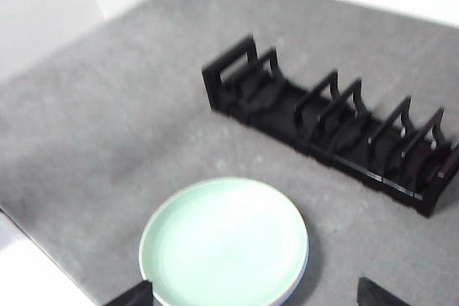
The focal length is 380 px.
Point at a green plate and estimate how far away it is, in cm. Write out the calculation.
Location: (224, 244)
Endpoints: (142, 272), (305, 227)
Size in the image = √((305 - 142)² + (272 - 227)²) = 169 px
Real size ≈ 20.5 cm
Depth = focal length · real size / size in the image = 380 · 20.5 / 169 = 46.1 cm
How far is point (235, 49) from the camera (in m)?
0.633
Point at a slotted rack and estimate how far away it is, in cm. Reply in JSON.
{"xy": [408, 161], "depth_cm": 46.9}
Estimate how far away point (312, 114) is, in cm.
59.2
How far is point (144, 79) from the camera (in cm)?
75.8
